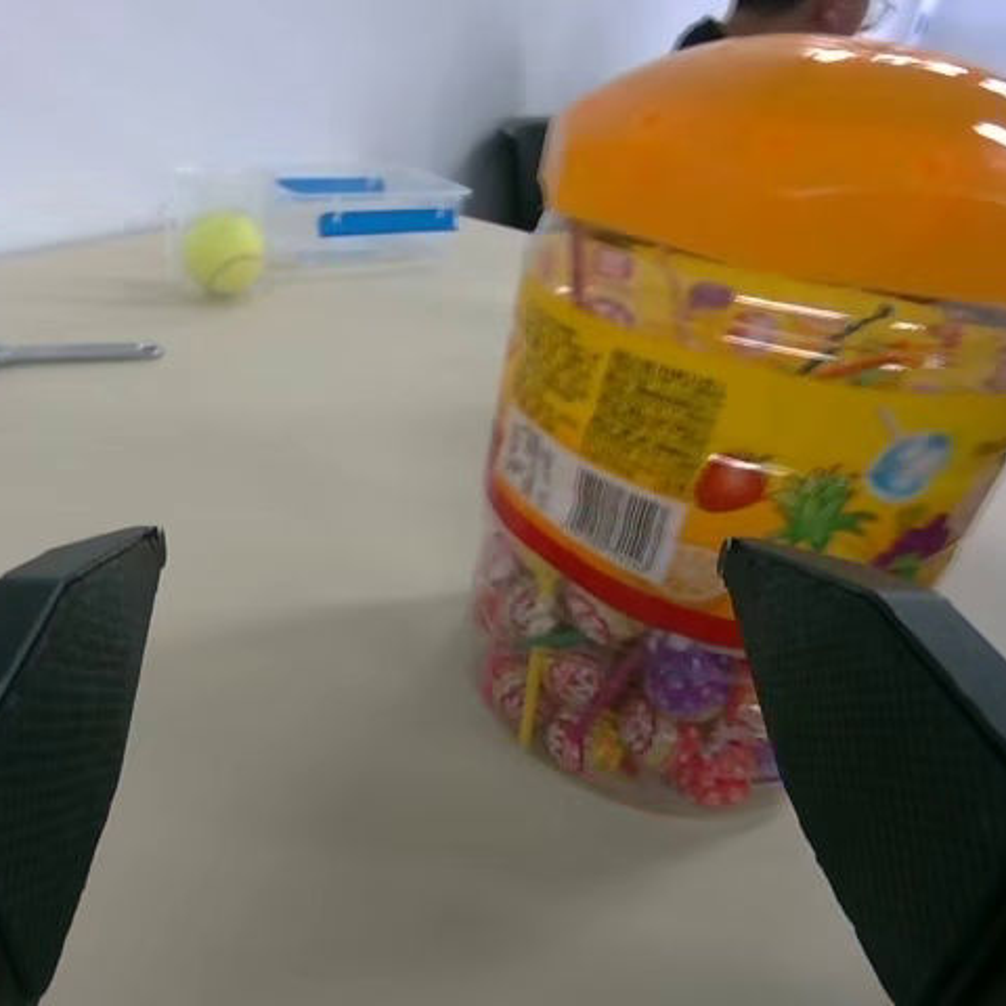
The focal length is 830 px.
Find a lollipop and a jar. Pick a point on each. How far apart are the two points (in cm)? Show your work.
Lollipop: pixel (688, 680), depth ~ 20.2 cm
Jar: pixel (784, 325), depth ~ 16.0 cm
Gap across the image ~ 7.8 cm
Depth gap = 20.2 - 16.0 = 4.2 cm
Total distance = sqrt(gap across the image**2 + depth gap**2) = sqrt(7.8**2 + 4.2**2) = 8.9 cm
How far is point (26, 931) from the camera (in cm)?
6.5
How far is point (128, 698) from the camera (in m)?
0.088
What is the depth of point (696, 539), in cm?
18.1
